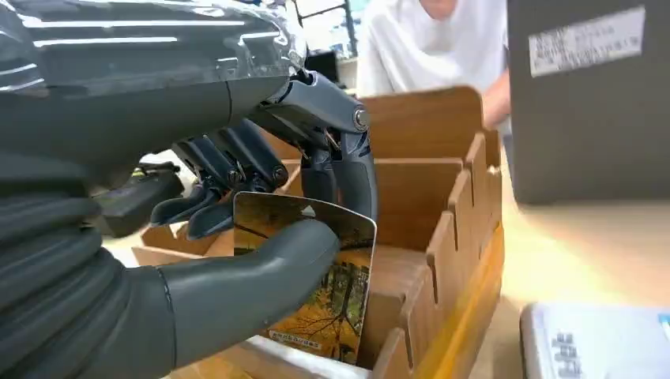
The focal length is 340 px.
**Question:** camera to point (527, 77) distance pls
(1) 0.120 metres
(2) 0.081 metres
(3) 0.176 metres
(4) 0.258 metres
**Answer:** 4

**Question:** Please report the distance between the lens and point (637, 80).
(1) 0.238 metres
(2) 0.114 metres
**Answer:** 1

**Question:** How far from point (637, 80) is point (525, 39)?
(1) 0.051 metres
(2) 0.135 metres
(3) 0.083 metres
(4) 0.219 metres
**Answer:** 3

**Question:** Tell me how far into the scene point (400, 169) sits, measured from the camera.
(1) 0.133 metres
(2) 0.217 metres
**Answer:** 2

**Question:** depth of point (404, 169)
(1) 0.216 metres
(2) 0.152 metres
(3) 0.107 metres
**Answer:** 1

